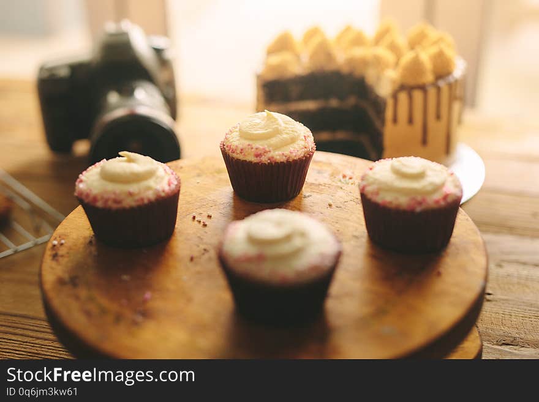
What is the depth value of the camera lens near <135, 137> (mm)? Answer: Somewhere near 742 mm.
What depth does the camera see the brown cupcake liner near <278, 297> at (mm)? Answer: 488 mm from the camera.
How far does the camera sit from the layered cake near <369, 90> (mm)? Answer: 805 mm or so.
What's the 3D distance the white plate near <468, 171> to the brown cupcake liner near <278, 297> (mm)? Answer: roughly 288 mm
Estimate the camera's range to the black camera near <113, 97>. Give it in mm. Answer: It's roughly 786 mm from the lens.
